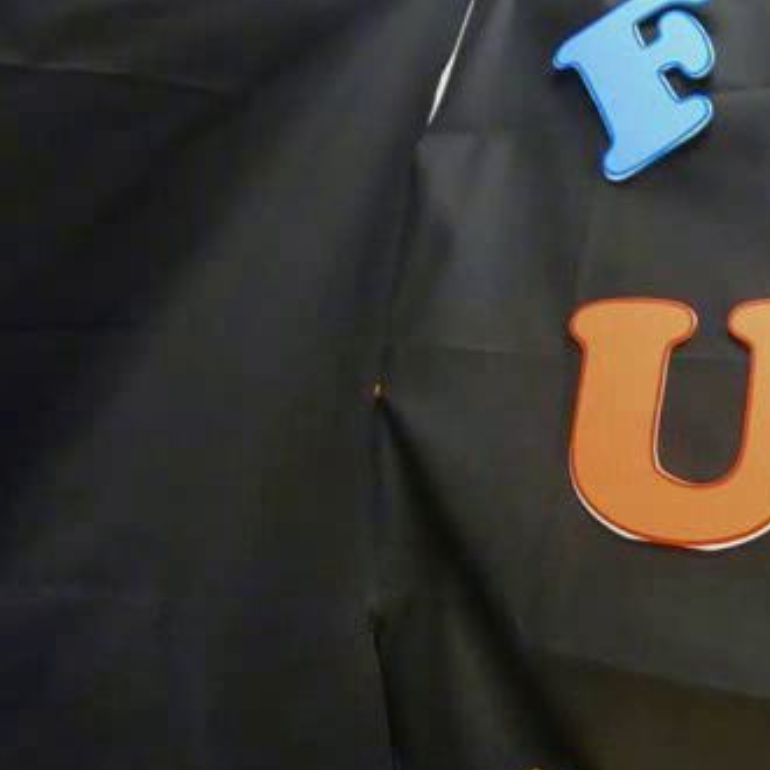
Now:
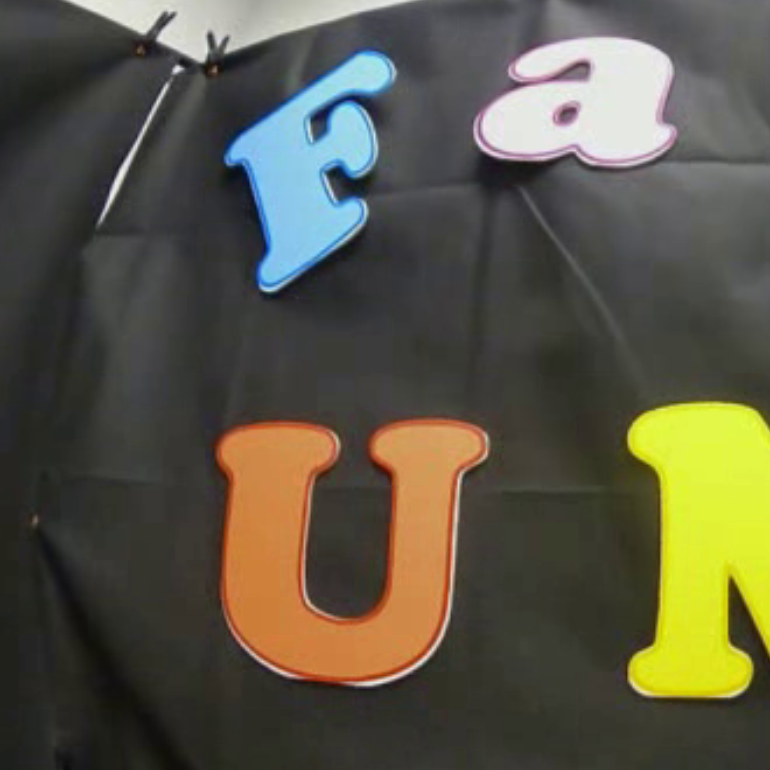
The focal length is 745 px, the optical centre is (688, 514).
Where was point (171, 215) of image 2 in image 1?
[502, 114]
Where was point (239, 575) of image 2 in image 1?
[589, 439]
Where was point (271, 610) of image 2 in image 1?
[620, 474]
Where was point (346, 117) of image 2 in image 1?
[675, 24]
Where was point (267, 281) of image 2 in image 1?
[613, 170]
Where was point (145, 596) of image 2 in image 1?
[489, 459]
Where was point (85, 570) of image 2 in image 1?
[426, 433]
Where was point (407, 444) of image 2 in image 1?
[765, 320]
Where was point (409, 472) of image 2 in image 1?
[767, 347]
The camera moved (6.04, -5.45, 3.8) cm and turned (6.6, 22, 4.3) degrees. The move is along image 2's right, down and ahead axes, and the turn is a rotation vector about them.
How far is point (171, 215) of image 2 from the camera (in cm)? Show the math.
Match in image 1: (502, 114)
Lens distortion: too large to triangulate
Depth by eye: about 71.7 cm
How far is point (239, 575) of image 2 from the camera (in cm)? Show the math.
Match in image 1: (589, 439)
Lens distortion: too large to triangulate
Depth by eye: about 67.7 cm
